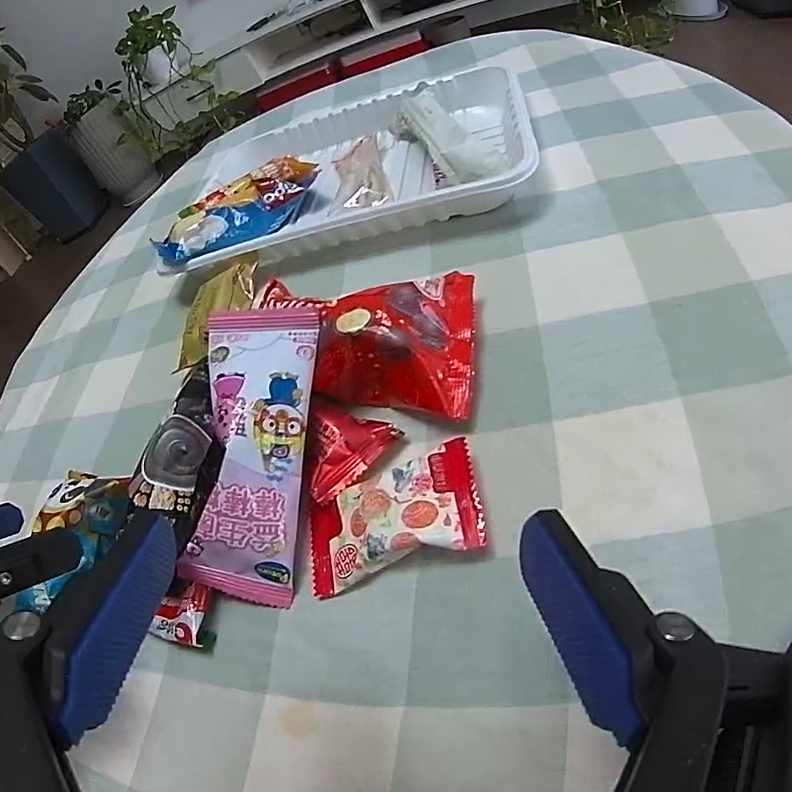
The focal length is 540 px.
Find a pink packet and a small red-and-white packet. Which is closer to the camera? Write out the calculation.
Pink packet: at (259, 451), depth ≈ 20.2 cm
Small red-and-white packet: at (398, 521), depth ≈ 18.1 cm
Compare the depths: 18.1 < 20.2
Closer to the camera: small red-and-white packet
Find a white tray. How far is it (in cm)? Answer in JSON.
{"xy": [507, 177], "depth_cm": 26.2}
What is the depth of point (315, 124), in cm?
44.4
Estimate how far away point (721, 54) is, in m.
1.177
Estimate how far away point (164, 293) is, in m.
0.405
